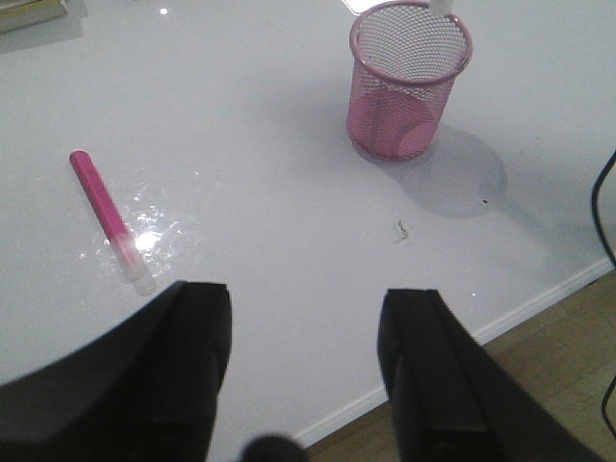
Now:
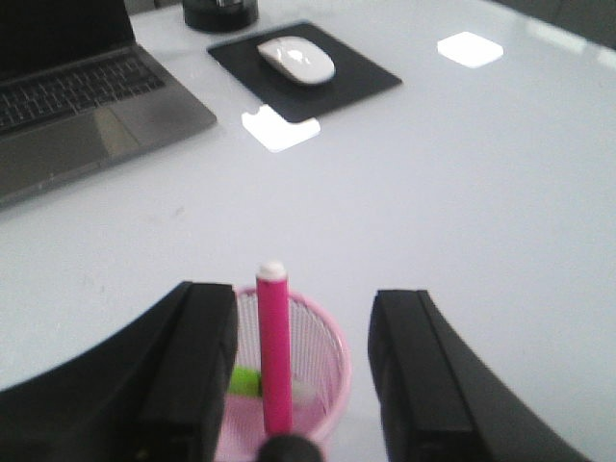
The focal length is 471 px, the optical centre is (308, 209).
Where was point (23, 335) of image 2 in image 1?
[231, 49]
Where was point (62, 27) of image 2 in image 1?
out of view
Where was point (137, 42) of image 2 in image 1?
out of view
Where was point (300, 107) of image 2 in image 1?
out of view
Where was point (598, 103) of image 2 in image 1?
out of view
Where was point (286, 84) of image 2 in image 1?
out of view
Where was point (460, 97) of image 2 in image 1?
out of view
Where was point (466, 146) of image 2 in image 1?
out of view
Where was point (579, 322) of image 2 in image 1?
out of view
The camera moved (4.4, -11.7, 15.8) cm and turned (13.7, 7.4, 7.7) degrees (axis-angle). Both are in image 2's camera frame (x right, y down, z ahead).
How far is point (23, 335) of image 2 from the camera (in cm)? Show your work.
Match in image 1: (231, 49)
Lens distortion: small
Without the rotation = (231, 49) rotated by (-13.7, -7.4, -7.7) degrees = (159, 179)
Disparity in y = 179 − 335 = -156 px
Pixels from centre = 179 − 209 = -30 px
Depth = (focal length × move down − pixels from centre × move ahead) / disparity = (471 × (-11.7) − (-30) × 15.8) / (-156) = (-5510.7 − (-474)) / (-156) = -5036.7 / (-156) = 32.3 cm
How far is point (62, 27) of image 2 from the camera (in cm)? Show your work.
Match in image 1: out of view, so can't triangulate
Estimated depth ≈ 53.8 cm
